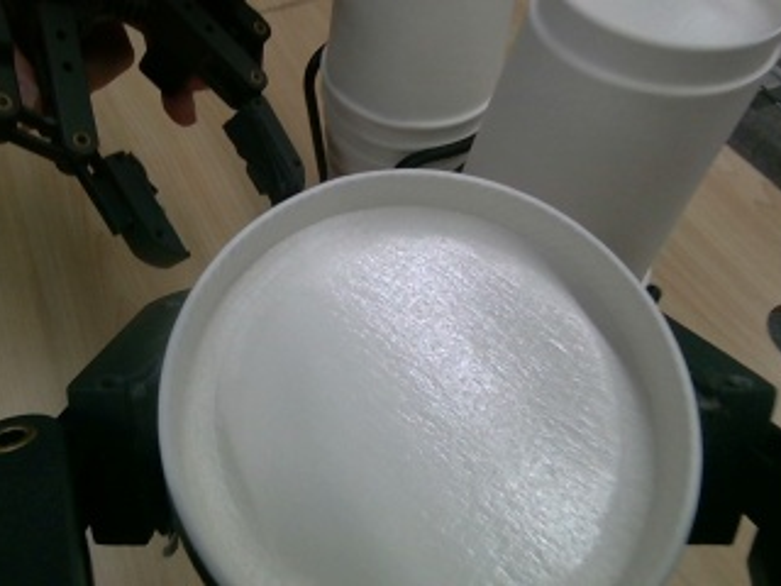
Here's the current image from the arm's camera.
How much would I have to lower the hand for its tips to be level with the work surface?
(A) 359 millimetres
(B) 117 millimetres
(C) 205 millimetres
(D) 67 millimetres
C
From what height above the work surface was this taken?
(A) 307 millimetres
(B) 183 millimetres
A
